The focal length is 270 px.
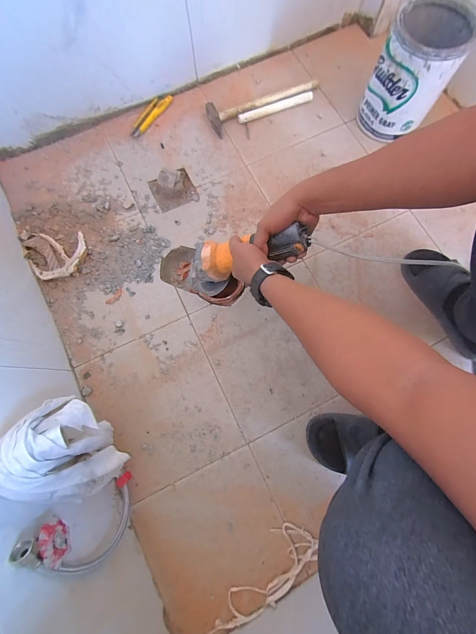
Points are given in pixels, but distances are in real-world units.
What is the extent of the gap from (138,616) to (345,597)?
0.468 metres

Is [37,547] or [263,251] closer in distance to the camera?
[37,547]

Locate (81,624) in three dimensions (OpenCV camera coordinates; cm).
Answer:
(-20.1, 39.7, 35.1)

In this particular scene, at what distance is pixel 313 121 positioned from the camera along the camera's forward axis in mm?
751

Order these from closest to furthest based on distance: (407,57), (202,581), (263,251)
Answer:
(263,251) → (202,581) → (407,57)

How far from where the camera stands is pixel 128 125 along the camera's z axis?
2.556 ft

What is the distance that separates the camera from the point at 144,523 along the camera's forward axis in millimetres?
518

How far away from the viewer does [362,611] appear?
0.524 feet

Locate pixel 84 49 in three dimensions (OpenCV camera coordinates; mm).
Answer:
(-352, -615, 625)

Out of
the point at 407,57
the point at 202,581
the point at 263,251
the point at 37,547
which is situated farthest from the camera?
the point at 407,57

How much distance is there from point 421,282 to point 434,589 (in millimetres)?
576

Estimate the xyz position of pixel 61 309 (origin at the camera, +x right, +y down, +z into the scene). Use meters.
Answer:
(-0.409, -0.017, 0.630)

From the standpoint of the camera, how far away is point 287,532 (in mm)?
508

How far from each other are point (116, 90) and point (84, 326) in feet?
2.089

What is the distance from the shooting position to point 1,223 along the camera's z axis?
25.69 inches

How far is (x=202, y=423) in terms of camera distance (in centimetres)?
56.2

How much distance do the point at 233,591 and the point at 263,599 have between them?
56 mm

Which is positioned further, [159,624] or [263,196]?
[263,196]

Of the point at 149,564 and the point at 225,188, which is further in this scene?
the point at 225,188

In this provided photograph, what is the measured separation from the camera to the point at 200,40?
2.339 feet

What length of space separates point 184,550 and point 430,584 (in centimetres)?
50.5

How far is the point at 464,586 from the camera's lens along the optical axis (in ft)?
0.476

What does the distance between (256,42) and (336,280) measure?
0.719 metres
